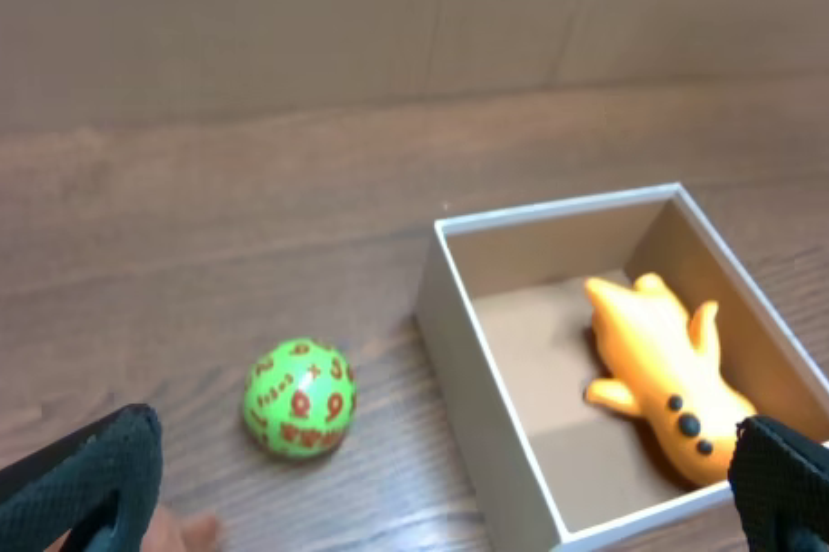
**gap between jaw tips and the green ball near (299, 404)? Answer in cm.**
24.2 centimeters

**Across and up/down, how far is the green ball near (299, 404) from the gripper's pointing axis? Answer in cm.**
left: 8.0 centimeters / down: 15.2 centimeters

